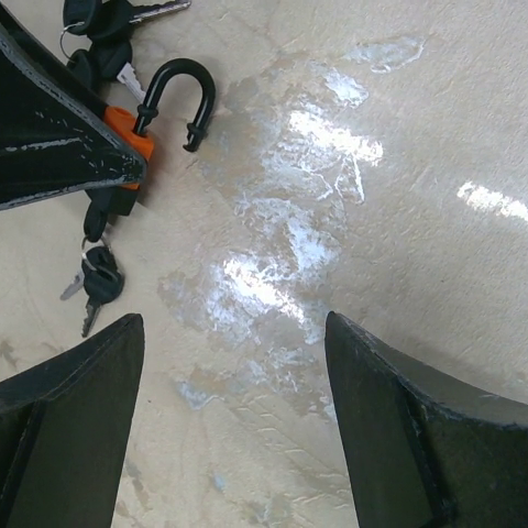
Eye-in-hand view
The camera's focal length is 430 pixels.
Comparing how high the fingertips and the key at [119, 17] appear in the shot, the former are lower.
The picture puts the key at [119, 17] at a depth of 232 millimetres.
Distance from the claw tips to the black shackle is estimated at 131 millimetres.
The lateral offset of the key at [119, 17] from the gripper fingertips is 62 millimetres to the left.
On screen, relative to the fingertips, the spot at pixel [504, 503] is lower.
